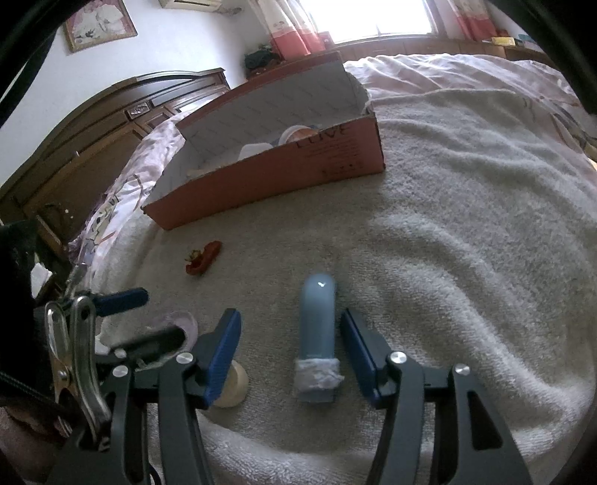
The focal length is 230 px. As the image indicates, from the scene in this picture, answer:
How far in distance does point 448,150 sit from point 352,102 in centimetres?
16.2

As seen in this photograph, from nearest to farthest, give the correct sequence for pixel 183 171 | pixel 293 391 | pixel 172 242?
pixel 293 391
pixel 172 242
pixel 183 171

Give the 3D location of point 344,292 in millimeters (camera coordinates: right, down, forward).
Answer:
(32, 21, 128)

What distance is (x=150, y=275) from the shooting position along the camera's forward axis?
0.230m

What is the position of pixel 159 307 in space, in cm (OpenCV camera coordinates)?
(-12.4, 5.0, 19.1)

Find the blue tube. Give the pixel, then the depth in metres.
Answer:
(317, 328), 0.107 metres

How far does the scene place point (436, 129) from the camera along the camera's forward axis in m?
0.171

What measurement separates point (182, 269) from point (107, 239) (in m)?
0.341

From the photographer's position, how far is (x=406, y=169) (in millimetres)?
161

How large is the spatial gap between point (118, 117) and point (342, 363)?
143.7 centimetres

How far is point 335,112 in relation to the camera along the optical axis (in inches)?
10.58

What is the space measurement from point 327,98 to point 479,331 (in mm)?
308

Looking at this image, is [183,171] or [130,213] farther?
[130,213]

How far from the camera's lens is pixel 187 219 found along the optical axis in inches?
9.73

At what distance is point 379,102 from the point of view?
24.7cm

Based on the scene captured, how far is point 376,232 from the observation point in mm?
141

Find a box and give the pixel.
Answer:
(284,179)

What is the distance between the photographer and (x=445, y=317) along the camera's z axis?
93 mm

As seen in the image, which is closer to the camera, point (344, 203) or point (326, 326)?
point (326, 326)
